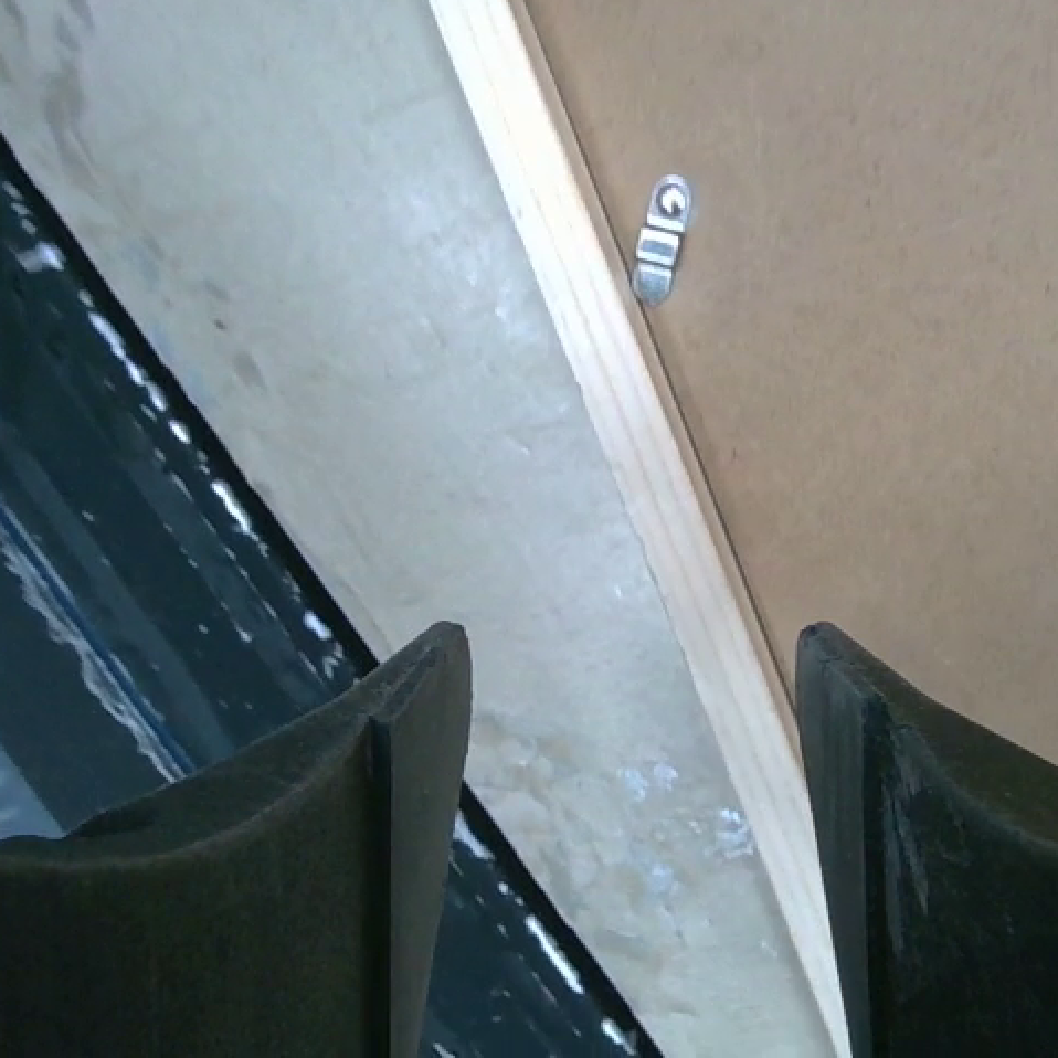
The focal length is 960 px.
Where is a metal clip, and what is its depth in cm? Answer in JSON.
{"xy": [668, 213], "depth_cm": 18.1}
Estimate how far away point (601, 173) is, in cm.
18.2
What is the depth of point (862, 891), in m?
0.104
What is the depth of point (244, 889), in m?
0.064
